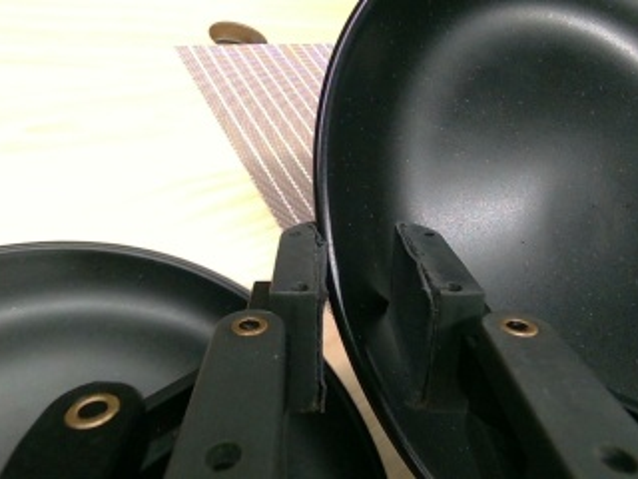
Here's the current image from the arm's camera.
**Question:** What's the distance from my viewpoint to the surface at (56, 84) (cm)?
**Answer:** 26.5cm

**Question:** Is the separation between the surface at (629, 344) and the camera under 30cm? Yes or no?
**Answer:** Yes

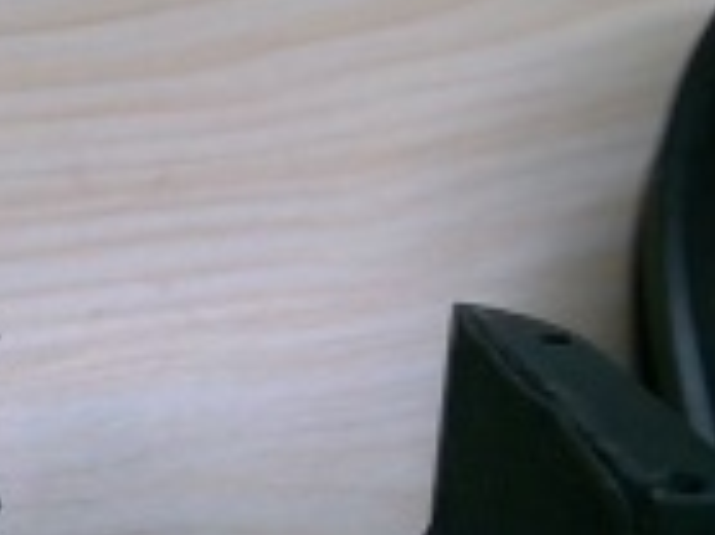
**Question:** What's the distance from my viewpoint to the surface at (126, 33) (cm)?
**Answer:** 19.5cm

**Question:** Is the separation between the surface at (357, 527) and the camera under 10cm? Yes or no?
**Answer:** No

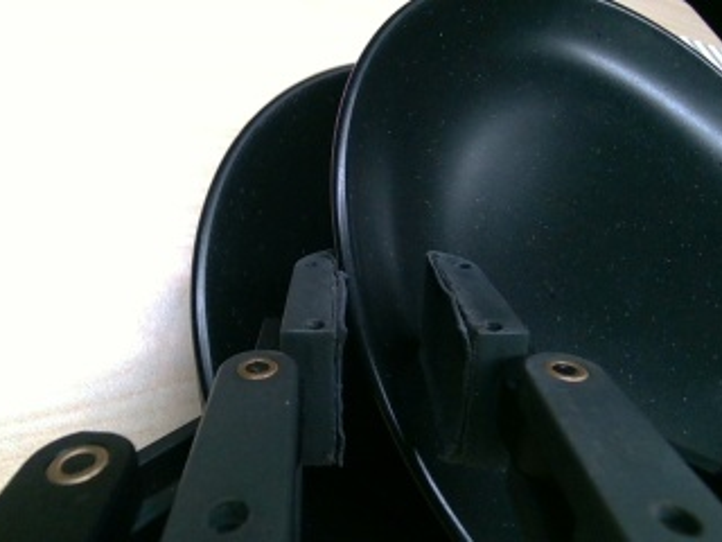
**Question:** What's the distance from my viewpoint to the surface at (219, 82) (cm)?
**Answer:** 19.7cm

**Question:** Is the separation between the surface at (122, 425) and the camera under 7cm? Yes or no?
**Answer:** No

